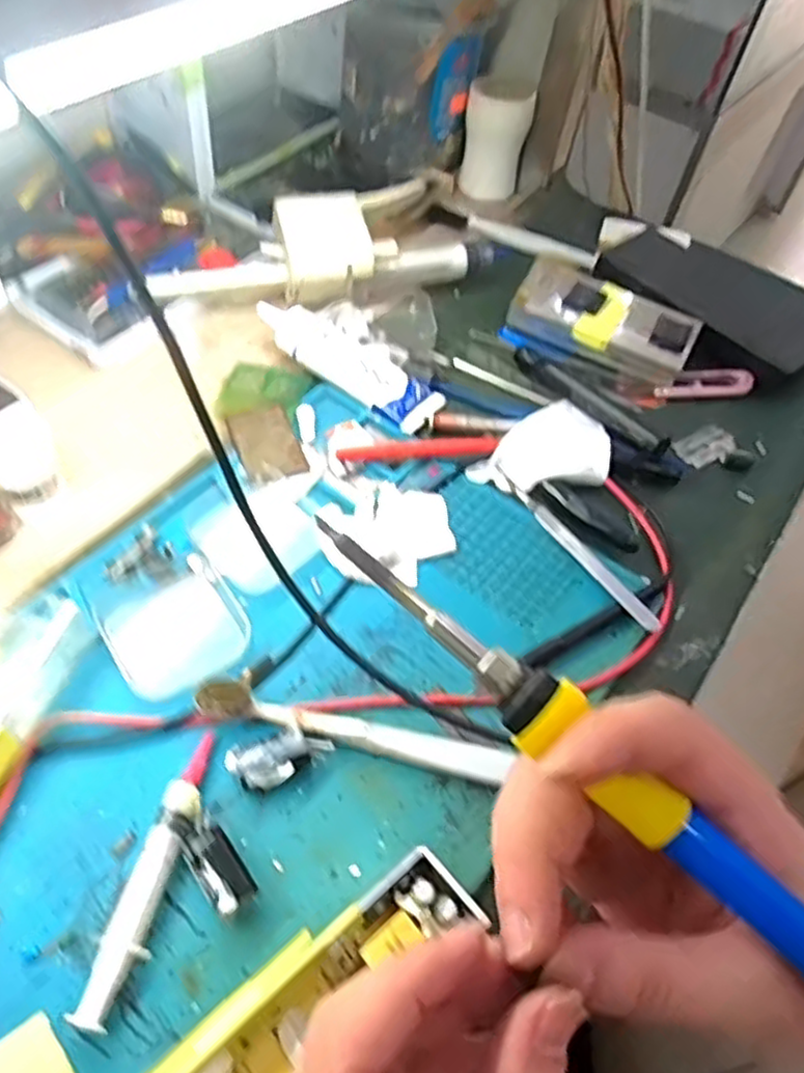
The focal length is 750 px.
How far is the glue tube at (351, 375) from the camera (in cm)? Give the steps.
Edge pixels: (260, 302), (432, 419)
Actual size: about 13.7 cm
Size in the image = sqrt((432 - 260)^2 + (419 - 302)^2) = 208 px
Depth = focal length * actual size / size in the image = 750 * 13.7 / 208 = 49.4 cm
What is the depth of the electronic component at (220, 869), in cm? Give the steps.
Edge pixels: (195, 830), (241, 906)
Actual size: about 3.6 cm
Size in the image = sqrt((241 - 195)^2 + (906 - 830)^2) = 89 px
Depth = focal length * actual size / size in the image = 750 * 3.6 / 89 = 30.3 cm
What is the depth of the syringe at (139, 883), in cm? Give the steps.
Edge pixels: (214, 736), (84, 1032)
Actual size: about 13.1 cm
Size in the image = sqrt((214 - 84)^2 + (1032 - 736)^2) = 323 px
Depth = focal length * actual size / size in the image = 750 * 13.1 / 323 = 30.4 cm
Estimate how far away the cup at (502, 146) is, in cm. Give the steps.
Edge pixels: (506, 77), (484, 202)
Actual size: about 10.7 cm
Size in the image = sqrt((506 - 484)^2 + (202 - 77)^2) = 127 px
Depth = focal length * actual size / size in the image = 750 * 10.7 / 127 = 63.2 cm
